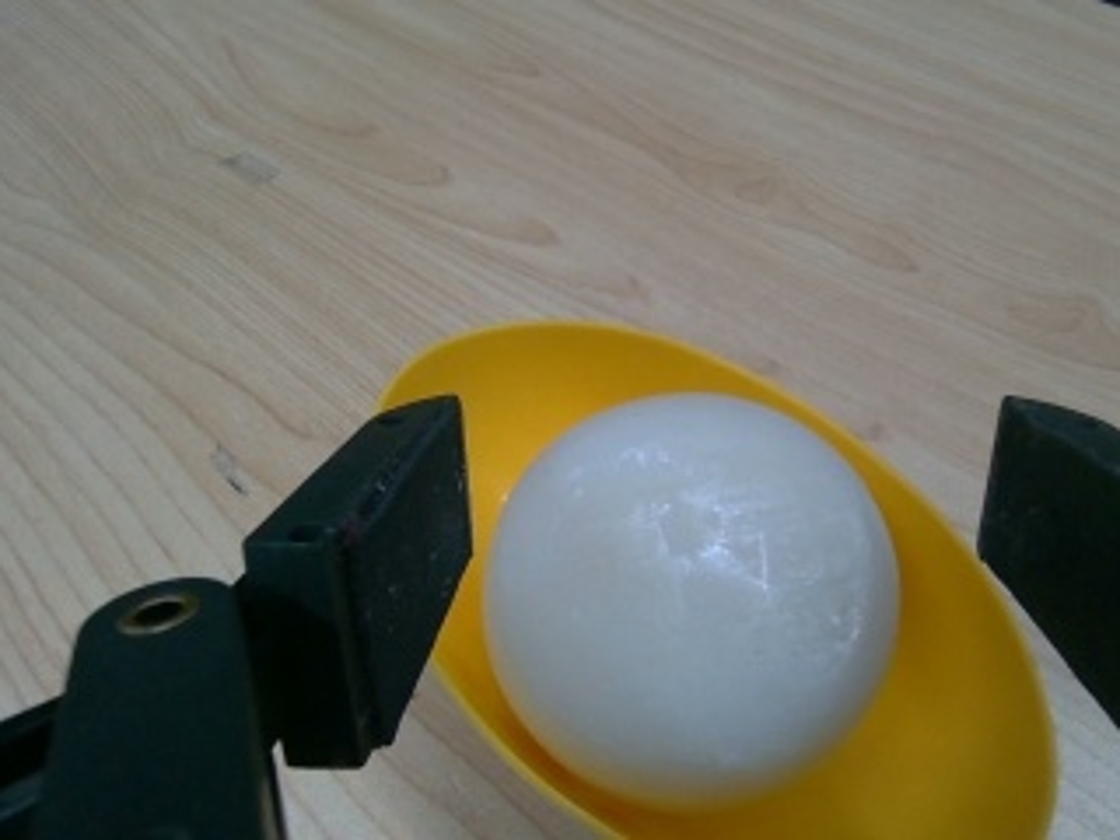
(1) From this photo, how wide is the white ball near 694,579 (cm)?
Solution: In reality, the white ball near 694,579 is 6.3 centimetres wide.
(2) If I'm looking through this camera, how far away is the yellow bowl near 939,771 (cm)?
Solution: Seen from the camera, the yellow bowl near 939,771 lies at a depth of 11.5 centimetres.
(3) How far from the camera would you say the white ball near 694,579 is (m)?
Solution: The camera is separated from the white ball near 694,579 by 0.110 metres.
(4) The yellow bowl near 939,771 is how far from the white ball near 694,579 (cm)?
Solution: The estimated distance from the yellow bowl near 939,771 to the white ball near 694,579 is 4.8 centimetres.
